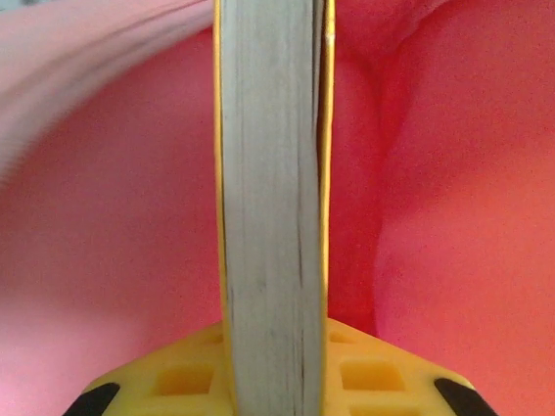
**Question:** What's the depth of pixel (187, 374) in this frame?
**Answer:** 2.8 inches.

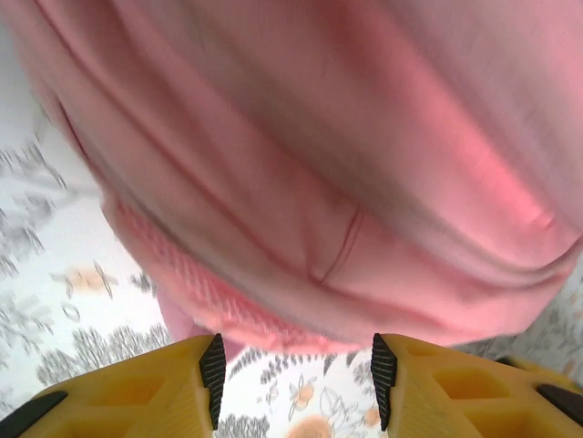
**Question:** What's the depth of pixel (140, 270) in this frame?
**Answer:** 6.7 inches.

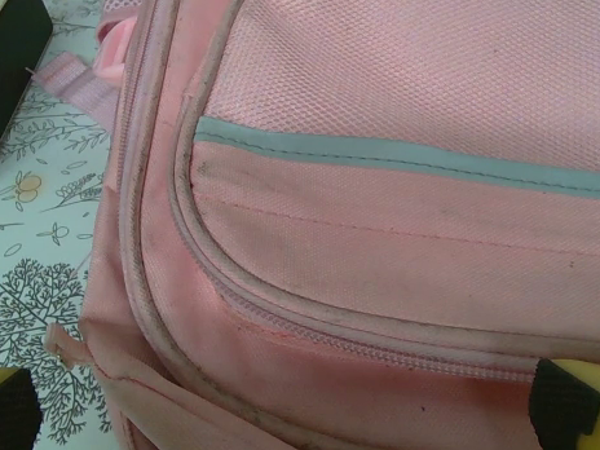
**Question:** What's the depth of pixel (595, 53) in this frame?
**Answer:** 6.7 inches.

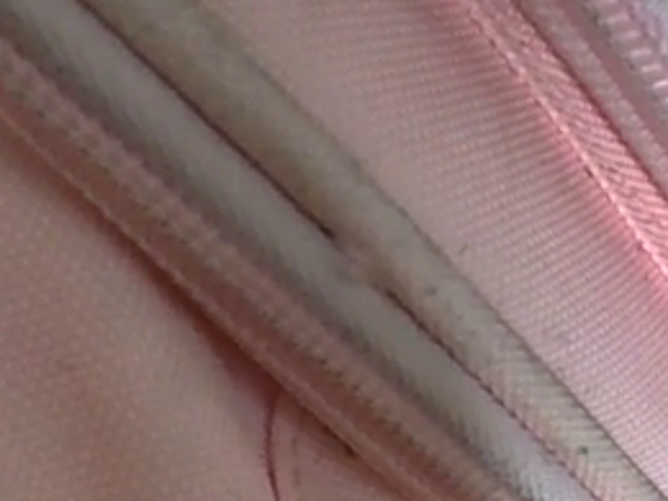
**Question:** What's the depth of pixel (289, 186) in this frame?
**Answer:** 3.1 inches.

